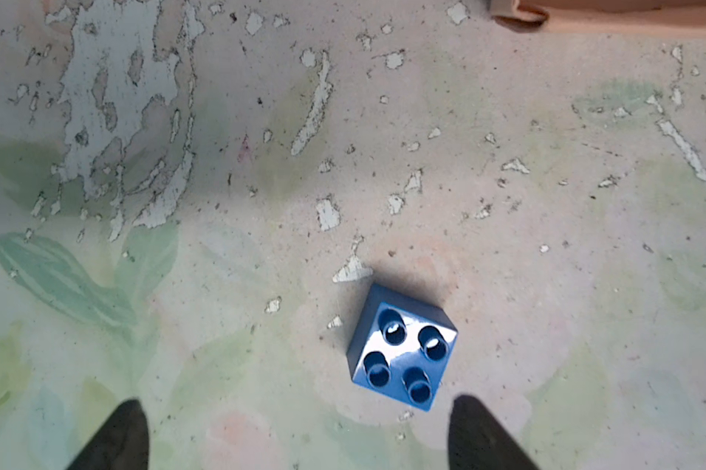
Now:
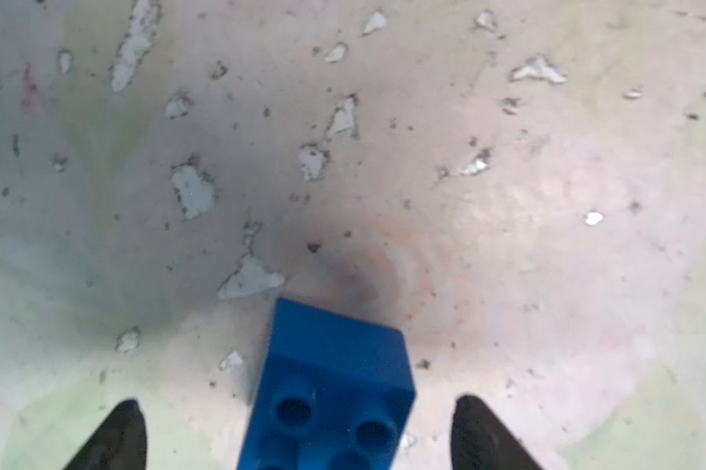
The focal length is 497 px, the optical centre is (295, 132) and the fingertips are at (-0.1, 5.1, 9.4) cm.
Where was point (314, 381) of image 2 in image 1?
[399, 320]
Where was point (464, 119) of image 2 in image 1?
[477, 187]
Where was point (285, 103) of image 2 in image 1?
[384, 170]
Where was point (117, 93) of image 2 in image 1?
[293, 155]
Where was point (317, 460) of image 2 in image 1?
[398, 371]
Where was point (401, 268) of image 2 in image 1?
[439, 270]
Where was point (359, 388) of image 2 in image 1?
[429, 324]
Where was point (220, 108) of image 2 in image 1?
[348, 169]
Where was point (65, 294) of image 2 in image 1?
[240, 272]
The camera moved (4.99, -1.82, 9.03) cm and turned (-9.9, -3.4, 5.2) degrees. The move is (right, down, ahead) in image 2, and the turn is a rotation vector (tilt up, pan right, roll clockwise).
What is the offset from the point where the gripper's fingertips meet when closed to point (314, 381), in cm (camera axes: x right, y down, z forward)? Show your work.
Match in image 1: (399, 320)
Lens distortion: small
With the camera's turn undone = (399, 320) rotated by (9.9, 3.4, -5.2) degrees = (437, 218)
Disparity in y = 218 − 381 = -163 px
Pixels from centre = 218 − 132 = 86 px
Depth = (focal length × move down − pixels from centre × move ahead) / disparity = (497 × (-1.82) − 86 × 9.03) / (-163) = (-904.54 − 776.58) / (-163) = -1681.12 / (-163) = 10.3 cm
Right of the camera ≈ 0.4 cm
Down from the camera ≈ 4.8 cm
From the fingertips = (right, down, depth) − fingertips = (0.4, 4.8, 10.3) − (-0.1, 5.1, 9.4) = (0.5, -0.3, 0.9) cm
Between the fingers? maybe
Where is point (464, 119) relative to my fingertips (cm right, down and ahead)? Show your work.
Match in image 1: (477, 187)
Lens distortion: small
With the camera's turn undone = (477, 187) rotated by (9.9, 3.4, -5.2) degrees = (511, 83)
Disparity in x = 511 − 464 = 47 px
Pixels from centre = 511 − 295 = 216 px
Depth = (focal length × move right − pixels from centre × move ahead) / disparity = (497 × 4.99 − 216 × 9.03) / 47 = (2480.03 − 1950.48) / 47 = 529.55 / 47 = 11.3 cm
Right of the camera = (x − centre x) × depth / focal length = (464 − 295) × 11.3 / 497 = 3.8 cm
Down from the camera = (y − centre y) × depth / focal length = (119 − 132) × 11.3 / 497 = -0.3 cm
From the fingertips = (right, down, depth) − fingertips = (3.8, -0.3, 11.3) − (-0.1, 5.1, 9.4) = (3.9, -5.4, 1.9) cm
Between the fingers? no
